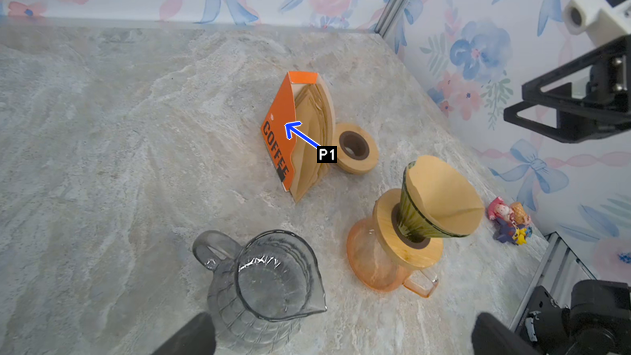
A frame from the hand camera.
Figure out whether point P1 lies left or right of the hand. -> Left
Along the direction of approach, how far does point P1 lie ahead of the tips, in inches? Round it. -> 12 inches
